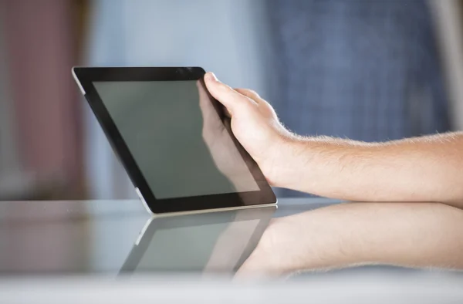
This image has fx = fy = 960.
1. Need depth of the surface at <251, 149> from the camera. Round it. Spell it out.
one hundred twenty-five centimetres
2. Need depth of the surface at <424, 146> from the camera. Round it. Spell it out.
one hundred thirty centimetres
3. How distant is the tablet at <173, 138> from the surface at <251, 149>? Round it. Spell it out.
twelve centimetres
4. please estimate depth for the surface at <116, 73>
Round it. Spell it out.
one hundred seventeen centimetres
5. How far apart, point to point, are the surface at <192, 208> and the surface at <424, 146>? Round it. Spell it out.
thirty-five centimetres
6. Along the viewing direction, how far away is the tablet at <173, 138>? Round it. Spell it out.
one hundred seventeen centimetres
